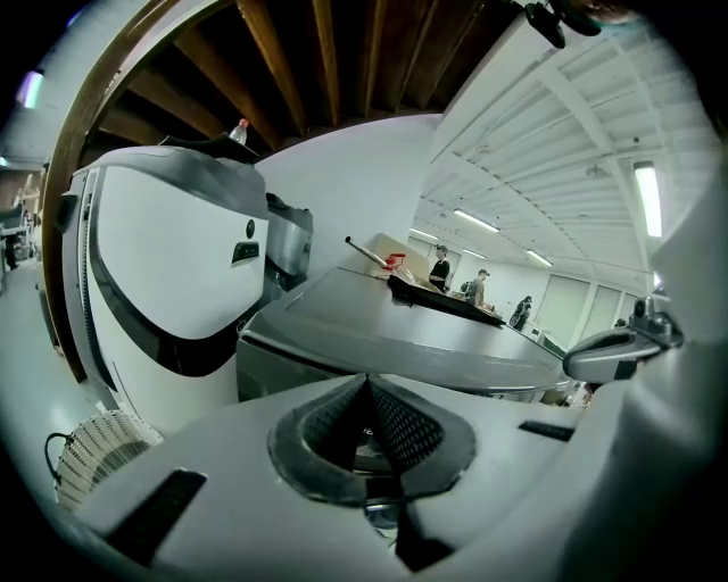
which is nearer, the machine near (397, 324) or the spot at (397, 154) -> machine near (397, 324)
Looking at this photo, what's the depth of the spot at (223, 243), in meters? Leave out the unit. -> 0.312
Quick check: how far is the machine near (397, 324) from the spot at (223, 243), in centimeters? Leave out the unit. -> 39.7
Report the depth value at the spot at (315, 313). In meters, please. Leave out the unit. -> 0.190
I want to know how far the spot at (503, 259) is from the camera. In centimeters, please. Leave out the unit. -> 417.1
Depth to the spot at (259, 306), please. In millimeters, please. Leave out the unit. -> 619
